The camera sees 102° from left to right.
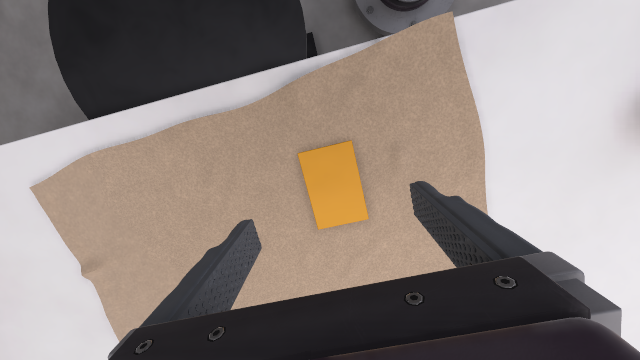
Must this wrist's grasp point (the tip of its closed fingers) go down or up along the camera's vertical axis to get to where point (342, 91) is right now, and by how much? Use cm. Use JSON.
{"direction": "up", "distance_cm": 12.3}

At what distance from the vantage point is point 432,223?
140 mm

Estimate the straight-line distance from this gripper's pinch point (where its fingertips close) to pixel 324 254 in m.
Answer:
0.17

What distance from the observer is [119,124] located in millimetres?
314

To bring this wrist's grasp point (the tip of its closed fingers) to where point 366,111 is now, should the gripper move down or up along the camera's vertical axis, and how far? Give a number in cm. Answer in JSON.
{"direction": "up", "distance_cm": 10.3}

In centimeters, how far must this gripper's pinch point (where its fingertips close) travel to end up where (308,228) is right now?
15.6

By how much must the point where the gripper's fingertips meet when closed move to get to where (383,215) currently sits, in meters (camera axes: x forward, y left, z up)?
(0.141, -0.070, -0.018)

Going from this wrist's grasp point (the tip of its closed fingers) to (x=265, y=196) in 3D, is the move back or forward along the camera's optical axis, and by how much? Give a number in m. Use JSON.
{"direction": "forward", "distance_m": 0.141}

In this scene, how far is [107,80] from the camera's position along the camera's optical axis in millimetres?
336

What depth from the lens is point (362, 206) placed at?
0.32m

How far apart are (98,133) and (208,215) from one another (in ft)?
0.54

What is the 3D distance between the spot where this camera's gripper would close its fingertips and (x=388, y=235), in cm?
17.1

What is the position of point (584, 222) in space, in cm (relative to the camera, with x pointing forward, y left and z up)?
(31.9, -32.2, -5.2)

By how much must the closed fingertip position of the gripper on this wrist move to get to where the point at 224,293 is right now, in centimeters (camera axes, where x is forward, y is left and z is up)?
(-5.4, 5.6, -3.0)

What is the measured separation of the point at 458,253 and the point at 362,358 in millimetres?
80

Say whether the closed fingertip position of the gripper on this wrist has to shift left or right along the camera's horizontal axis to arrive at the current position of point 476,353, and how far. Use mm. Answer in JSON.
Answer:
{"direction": "right", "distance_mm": 19}

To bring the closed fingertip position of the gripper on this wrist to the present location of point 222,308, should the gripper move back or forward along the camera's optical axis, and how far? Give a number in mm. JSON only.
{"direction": "back", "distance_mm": 58}

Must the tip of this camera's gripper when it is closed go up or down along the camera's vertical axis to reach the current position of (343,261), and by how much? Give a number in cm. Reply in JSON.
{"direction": "down", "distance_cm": 8.1}

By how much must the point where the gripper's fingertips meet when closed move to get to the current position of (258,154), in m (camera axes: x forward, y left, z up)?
(0.128, 0.082, 0.056)

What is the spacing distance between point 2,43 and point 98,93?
47.88 inches
